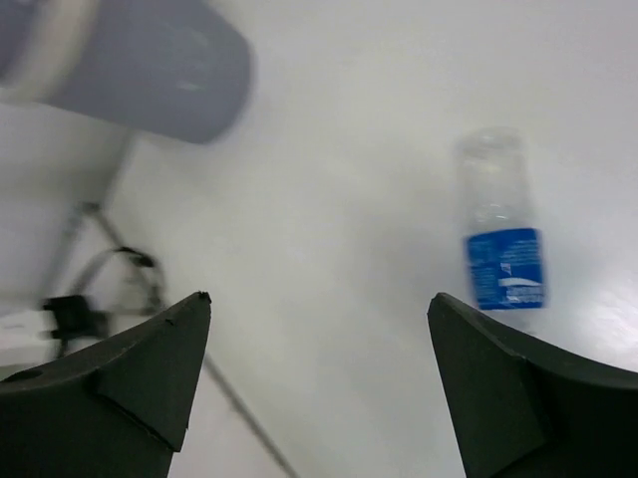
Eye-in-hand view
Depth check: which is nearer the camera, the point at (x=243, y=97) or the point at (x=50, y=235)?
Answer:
The point at (x=243, y=97)
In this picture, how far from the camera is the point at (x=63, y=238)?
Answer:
80.6 cm
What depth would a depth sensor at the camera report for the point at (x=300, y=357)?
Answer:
49.4 cm
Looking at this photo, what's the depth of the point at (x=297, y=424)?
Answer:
49.0 cm
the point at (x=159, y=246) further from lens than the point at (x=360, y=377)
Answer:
Yes
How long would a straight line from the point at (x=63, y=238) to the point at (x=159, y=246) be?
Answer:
31.2 cm
